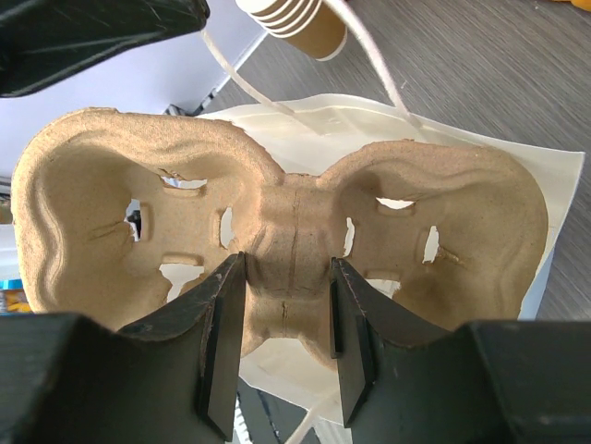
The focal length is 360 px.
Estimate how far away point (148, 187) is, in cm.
17.1
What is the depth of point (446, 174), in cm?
14.4
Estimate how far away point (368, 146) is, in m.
0.142
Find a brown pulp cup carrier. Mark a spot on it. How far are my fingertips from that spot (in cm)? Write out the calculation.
Where the fingertips would meet: pixel (290, 265), depth ≈ 14.9 cm
Brown pulp cup carrier: pixel (287, 213), depth ≈ 14.3 cm
Forward = object depth - fingertip depth = 14.3 - 14.9 = -0.6 cm
Right of the fingertips ≈ -0.1 cm
Down from the fingertips ≈ -2.1 cm
Straight-line distance = √(forward² + right² + down²) = √((-0.6)² + (-0.1)² + (-2.1)²) = 2.2 cm
